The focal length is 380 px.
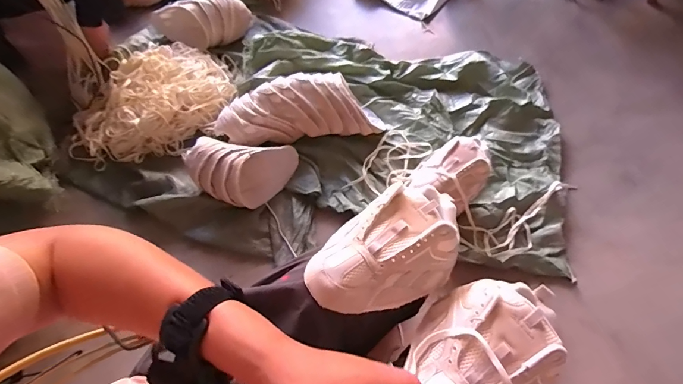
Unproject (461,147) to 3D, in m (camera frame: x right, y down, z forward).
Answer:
(0.302, -0.113, 0.959)

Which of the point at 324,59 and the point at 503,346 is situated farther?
the point at 324,59

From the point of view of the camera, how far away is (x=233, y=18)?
1.268 meters

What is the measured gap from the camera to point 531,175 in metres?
1.091

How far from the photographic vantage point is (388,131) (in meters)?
1.148

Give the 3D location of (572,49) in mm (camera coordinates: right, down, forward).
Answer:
(849, -524, 1406)

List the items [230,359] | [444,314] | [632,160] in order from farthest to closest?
[632,160], [444,314], [230,359]

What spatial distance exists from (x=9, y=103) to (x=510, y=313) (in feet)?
3.573

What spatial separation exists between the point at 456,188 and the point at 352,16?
32.68 inches

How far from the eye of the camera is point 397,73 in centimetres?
122.0

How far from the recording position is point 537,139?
114.6 centimetres

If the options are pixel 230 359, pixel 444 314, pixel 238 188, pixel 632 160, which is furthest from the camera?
pixel 632 160

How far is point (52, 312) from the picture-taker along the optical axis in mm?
299

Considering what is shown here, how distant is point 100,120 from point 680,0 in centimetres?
206.1

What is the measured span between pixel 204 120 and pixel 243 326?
3.216 ft

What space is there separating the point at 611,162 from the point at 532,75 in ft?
1.207

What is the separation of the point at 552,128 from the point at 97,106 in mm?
1358

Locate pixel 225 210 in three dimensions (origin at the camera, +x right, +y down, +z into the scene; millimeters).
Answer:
(-308, 48, 1019)

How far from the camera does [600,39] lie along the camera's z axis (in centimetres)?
142.2

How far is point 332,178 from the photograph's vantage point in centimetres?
106.5

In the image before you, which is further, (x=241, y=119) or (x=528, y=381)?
(x=241, y=119)

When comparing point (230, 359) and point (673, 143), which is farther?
point (673, 143)

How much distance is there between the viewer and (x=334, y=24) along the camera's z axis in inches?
55.72
